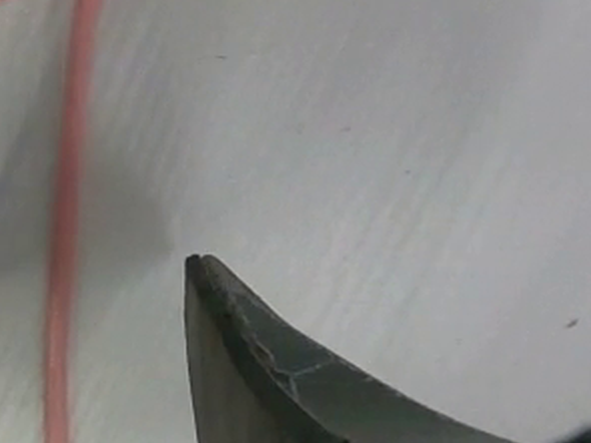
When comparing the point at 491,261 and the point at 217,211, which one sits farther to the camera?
the point at 491,261

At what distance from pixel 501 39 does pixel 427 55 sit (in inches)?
0.55

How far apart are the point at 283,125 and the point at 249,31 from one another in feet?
0.060

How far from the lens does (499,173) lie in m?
0.175

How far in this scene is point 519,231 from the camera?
18.0cm

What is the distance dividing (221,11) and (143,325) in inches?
2.34

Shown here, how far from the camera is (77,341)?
0.519ft

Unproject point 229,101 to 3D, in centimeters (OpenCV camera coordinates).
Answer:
(-1.2, -2.1, 15.3)

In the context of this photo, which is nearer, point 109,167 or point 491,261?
point 109,167

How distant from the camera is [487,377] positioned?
0.622ft

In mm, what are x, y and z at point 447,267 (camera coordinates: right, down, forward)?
(28, 9, 178)

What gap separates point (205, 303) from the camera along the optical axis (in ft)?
0.403

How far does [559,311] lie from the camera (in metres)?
0.190

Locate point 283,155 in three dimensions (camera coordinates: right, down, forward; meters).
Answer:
(-0.003, -0.012, 0.160)

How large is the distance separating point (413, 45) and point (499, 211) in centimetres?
3.8

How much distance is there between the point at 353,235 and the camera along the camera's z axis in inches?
6.68

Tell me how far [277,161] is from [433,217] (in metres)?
0.033

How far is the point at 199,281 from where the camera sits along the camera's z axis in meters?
0.129

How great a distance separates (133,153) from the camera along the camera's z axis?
15.0 centimetres

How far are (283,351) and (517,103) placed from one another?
0.290 feet
